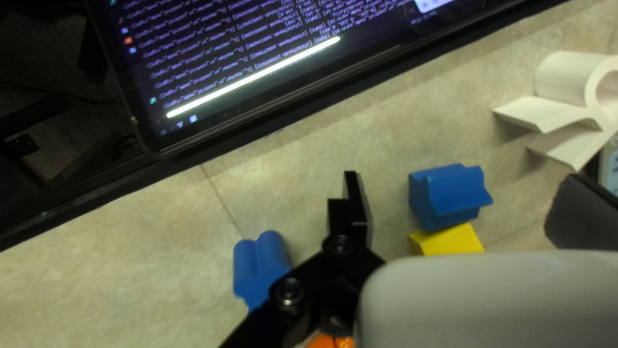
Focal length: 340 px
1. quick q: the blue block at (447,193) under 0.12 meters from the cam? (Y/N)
N
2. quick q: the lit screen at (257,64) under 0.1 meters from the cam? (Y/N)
N
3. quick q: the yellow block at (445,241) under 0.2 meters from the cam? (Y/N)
N
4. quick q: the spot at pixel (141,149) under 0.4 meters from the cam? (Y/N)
Y
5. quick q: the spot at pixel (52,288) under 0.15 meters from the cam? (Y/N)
N
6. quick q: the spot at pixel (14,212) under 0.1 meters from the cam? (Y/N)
N
